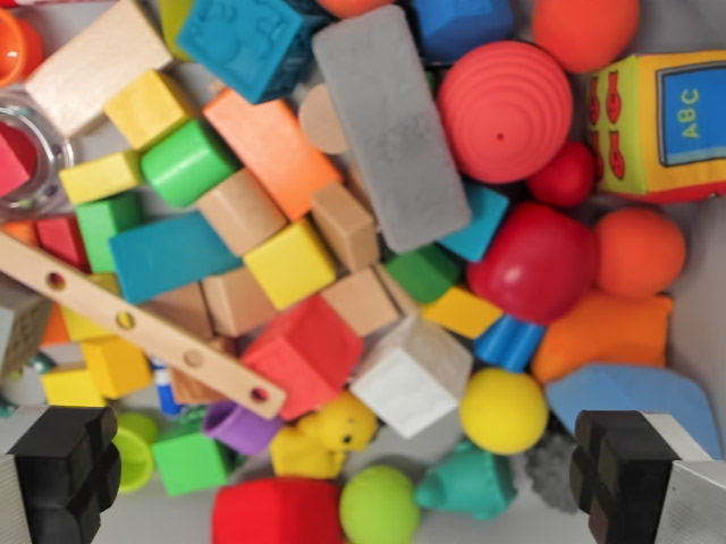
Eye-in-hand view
What distance separates the point at (328, 158) from the camera?
A. 86.5 centimetres B. 39.7 centimetres C. 188.5 centimetres
B
How distant is the point at (362, 339) from the point at (624, 404)?
A. 39.8 centimetres B. 185.9 centimetres C. 18.4 centimetres D. 86.0 centimetres
C
How big is the depth gap between the point at (362, 339) and the point at (318, 176)?
A. 0.7 centimetres B. 2.8 centimetres C. 1.4 centimetres D. 5.9 centimetres
D
How much distance separates the camera from the point at (659, 288)?
A. 74.9 centimetres B. 37.1 centimetres
B
Estimate the real-world distance between the point at (659, 288) and the point at (562, 308).
A. 6.6 centimetres B. 12.8 centimetres
A
Can you tell how far the point at (300, 126) is from the camera?
A. 63.5 centimetres B. 36.8 centimetres
B
